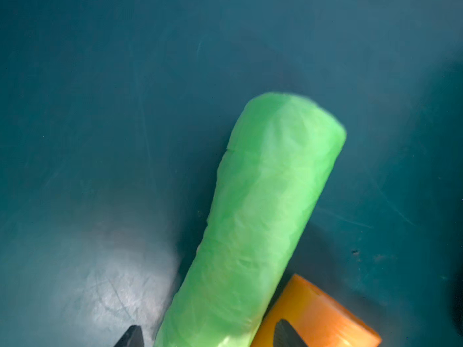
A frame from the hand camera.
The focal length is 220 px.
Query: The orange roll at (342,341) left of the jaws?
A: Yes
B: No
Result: B
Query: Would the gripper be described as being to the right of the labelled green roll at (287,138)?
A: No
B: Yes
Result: A
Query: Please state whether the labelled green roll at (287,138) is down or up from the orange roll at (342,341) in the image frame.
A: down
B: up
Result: B
